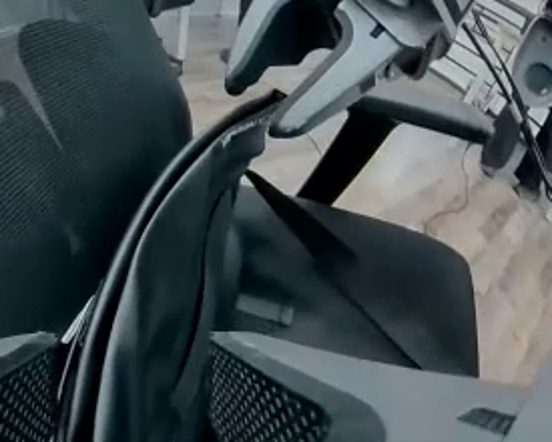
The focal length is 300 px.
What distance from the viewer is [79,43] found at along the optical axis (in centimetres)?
21.1

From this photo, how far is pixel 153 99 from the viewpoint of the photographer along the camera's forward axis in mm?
315

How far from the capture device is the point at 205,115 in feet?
4.55

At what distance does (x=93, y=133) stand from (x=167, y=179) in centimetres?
16.1

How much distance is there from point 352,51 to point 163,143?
0.24 meters

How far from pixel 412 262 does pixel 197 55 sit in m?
1.92

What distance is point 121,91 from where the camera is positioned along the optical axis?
0.27 meters

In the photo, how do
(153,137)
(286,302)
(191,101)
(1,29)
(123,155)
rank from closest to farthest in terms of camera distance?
(1,29)
(123,155)
(153,137)
(286,302)
(191,101)

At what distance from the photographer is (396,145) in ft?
5.76

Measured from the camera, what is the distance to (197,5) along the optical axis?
2.36m

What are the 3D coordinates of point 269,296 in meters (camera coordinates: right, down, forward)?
(-0.005, 0.089, 0.373)

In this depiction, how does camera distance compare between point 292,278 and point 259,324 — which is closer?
point 259,324

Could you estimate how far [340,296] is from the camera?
397mm

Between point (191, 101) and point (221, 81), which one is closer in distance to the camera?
point (191, 101)

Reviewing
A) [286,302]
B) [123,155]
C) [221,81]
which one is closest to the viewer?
[123,155]

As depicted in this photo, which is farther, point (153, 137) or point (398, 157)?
point (398, 157)

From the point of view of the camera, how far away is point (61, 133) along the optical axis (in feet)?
0.68

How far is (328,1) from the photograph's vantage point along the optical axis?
19.0 centimetres

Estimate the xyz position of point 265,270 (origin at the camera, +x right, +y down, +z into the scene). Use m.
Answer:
(-0.011, 0.061, 0.392)

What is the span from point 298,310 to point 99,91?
0.33m

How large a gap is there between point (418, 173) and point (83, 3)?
1.70 m

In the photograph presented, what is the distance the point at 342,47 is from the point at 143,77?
0.23 meters

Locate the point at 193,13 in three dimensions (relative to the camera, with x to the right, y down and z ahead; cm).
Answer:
(-60.8, -192.6, 239.1)
